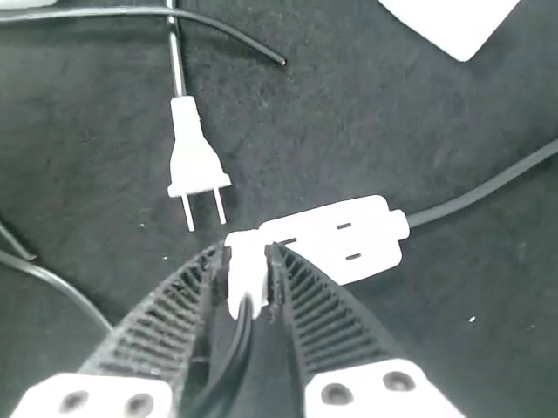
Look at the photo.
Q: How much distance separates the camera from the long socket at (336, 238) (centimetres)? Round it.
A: About 15 cm.
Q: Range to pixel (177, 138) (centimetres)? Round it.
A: I'd say 16 cm.
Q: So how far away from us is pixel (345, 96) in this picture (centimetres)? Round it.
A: Close to 16 cm.
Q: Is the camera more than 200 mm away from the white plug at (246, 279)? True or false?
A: false
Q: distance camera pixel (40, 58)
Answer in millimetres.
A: The depth is 160 mm.
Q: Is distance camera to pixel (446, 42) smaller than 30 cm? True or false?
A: true
